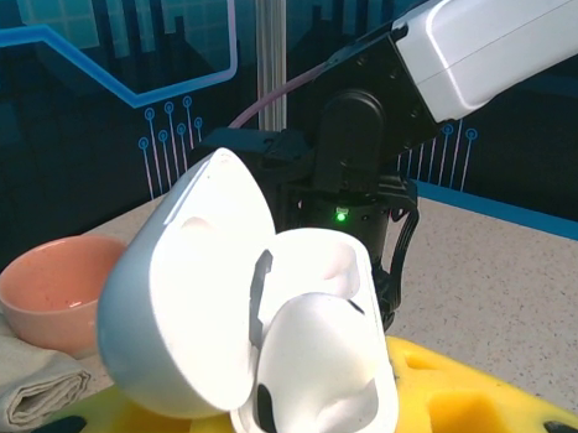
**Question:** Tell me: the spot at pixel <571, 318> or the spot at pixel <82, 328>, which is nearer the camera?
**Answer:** spot at pixel <82, 328>

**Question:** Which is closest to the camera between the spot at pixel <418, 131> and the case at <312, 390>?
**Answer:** case at <312, 390>

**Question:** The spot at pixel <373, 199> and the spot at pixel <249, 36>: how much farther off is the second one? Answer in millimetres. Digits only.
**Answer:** 539

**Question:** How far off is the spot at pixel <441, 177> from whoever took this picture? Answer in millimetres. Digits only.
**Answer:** 770

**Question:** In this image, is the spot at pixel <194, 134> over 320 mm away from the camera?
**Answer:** yes

